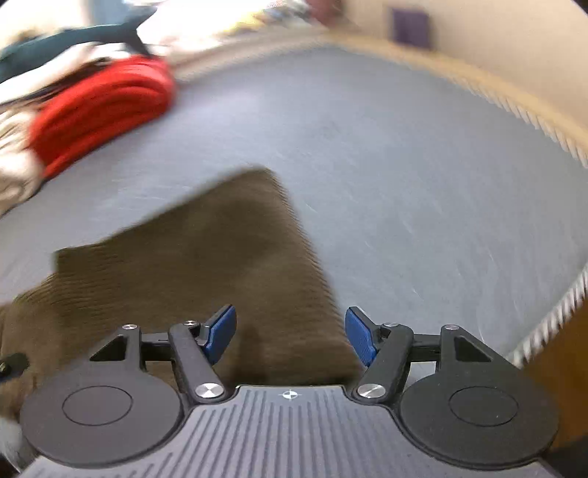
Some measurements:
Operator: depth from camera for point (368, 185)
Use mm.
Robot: 354 millimeters.
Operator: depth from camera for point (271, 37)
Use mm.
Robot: 1067 millimeters.
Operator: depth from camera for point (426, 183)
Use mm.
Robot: 339 millimeters.
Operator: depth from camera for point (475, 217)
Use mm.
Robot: 285 millimeters.
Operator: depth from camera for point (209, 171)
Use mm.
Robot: 459 millimeters.
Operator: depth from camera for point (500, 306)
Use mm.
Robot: 210 millimeters.
